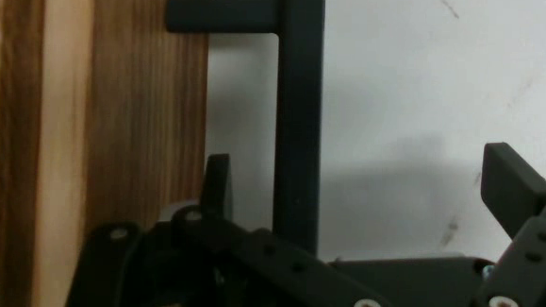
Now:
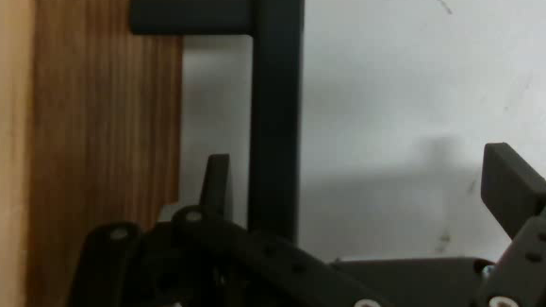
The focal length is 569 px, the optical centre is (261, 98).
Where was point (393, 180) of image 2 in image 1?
[403, 173]
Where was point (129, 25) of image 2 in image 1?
[166, 23]
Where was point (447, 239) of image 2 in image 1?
[453, 228]
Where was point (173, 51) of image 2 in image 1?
[201, 48]
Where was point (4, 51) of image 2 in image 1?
[66, 43]
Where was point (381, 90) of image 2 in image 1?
[393, 88]
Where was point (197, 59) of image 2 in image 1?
[222, 55]
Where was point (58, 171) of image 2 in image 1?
[109, 151]
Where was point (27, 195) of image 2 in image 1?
[84, 170]
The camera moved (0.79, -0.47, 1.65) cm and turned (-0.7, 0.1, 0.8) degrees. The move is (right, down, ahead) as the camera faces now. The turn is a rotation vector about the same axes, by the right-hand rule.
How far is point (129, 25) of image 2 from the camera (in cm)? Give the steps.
Match in image 1: (166, 23)
Lens distortion: small
Corrected for the turn = (166, 23) rotated by (0.7, -0.1, -0.8) degrees = (164, 17)
Parallax in x = 164 − 129 = 35 px
Pixels from centre = 164 − 261 = -97 px
Depth = (focal length × move right − pixels from centre × move ahead) / parallax = (569 × 0.79 − (-97) × 1.65) / 35 = (449.51 − (-160.05)) / 35 = 609.56 / 35 = 17.4 cm
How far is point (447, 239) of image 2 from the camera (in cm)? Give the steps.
Match in image 1: (453, 228)
Lens distortion: small
Corrected for the turn = (453, 228) rotated by (0.7, -0.1, -0.8) degrees = (453, 218)
Parallax in y = 218 − 239 = -21 px
Pixels from centre = 218 − 98 = 120 px
Depth = (focal length × move down − pixels from centre × move ahead) / parallax = (569 × (-0.47) − 120 × 1.65) / (-21) = (-267.43 − 198) / (-21) = -465.43 / (-21) = 22.2 cm
